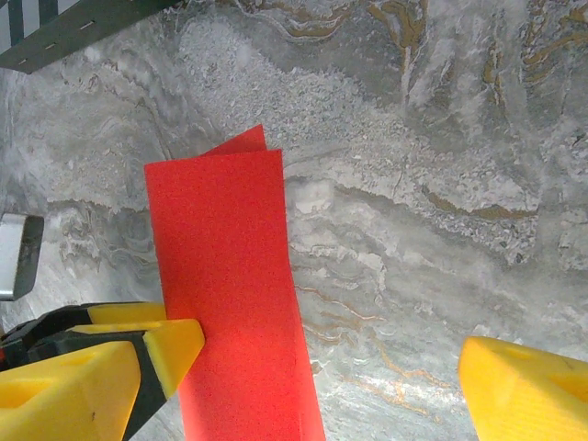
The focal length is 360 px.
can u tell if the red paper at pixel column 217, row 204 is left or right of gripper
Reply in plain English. That's left.
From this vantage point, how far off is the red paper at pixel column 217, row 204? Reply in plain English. 0.212 m, roughly.
